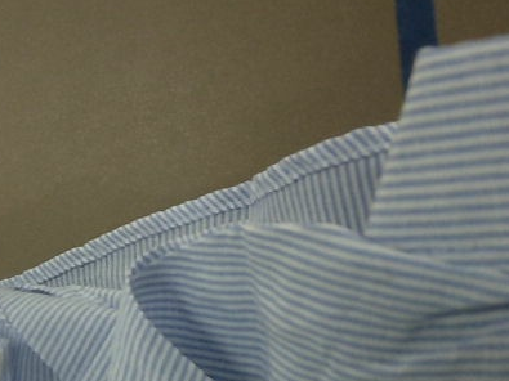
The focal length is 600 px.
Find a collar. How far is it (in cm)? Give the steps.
Pixel: (480, 183)
Endpoints: (471, 43), (471, 263)
Apparent span = 263 - 43 = 220 px
Physical span ~ 3.9 cm
Depth = focal length * physical span / apparent span = 600 * 3.9 / 220 = 10.6 cm
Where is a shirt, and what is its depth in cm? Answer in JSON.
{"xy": [316, 350], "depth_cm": 12.7}
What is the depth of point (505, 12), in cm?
15.7
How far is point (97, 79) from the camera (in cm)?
22.0
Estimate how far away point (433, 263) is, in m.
0.10
